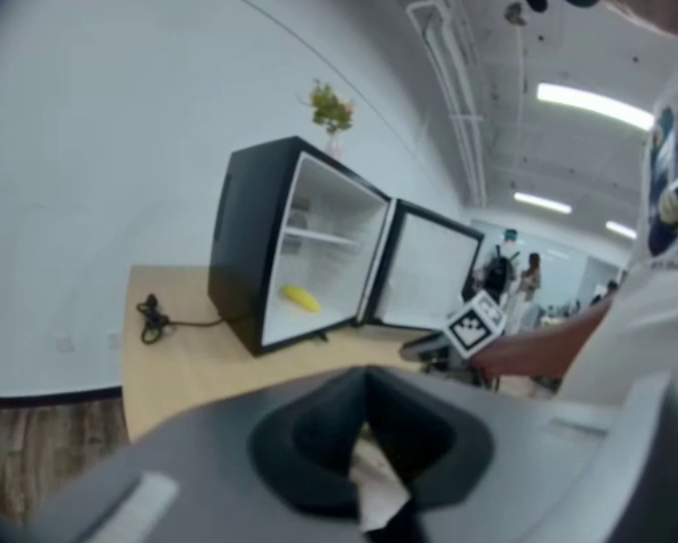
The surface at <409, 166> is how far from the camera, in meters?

around 1.979 meters

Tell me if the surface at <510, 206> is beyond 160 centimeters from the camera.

yes

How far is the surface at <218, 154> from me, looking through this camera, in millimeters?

around 785 millimeters

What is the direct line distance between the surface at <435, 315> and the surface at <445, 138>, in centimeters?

around 310.5 centimeters

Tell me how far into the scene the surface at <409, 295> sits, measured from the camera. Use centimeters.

around 69.3 centimeters

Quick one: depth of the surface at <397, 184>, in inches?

around 74.9 inches

